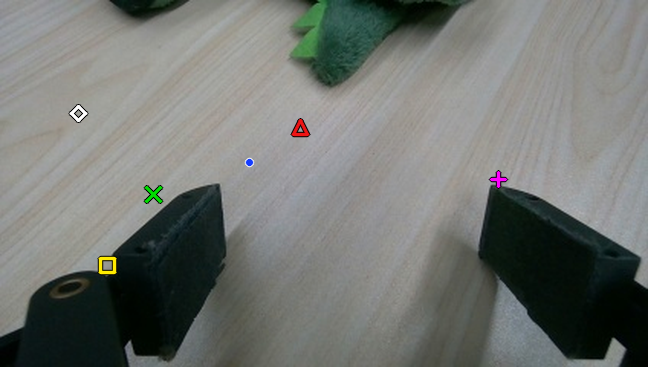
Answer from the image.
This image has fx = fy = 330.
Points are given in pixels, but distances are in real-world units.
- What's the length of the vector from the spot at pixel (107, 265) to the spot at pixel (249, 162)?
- Around 54 mm
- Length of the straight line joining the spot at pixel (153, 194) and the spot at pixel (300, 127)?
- Around 57 mm
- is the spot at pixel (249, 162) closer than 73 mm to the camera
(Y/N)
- N
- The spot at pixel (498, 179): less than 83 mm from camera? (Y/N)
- N
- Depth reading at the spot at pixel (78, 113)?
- Around 129 mm
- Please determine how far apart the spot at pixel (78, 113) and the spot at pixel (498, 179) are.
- Around 160 mm
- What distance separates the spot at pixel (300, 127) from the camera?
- Around 126 mm
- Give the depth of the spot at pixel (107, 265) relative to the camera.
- Around 101 mm
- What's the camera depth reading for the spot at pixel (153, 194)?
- Around 113 mm
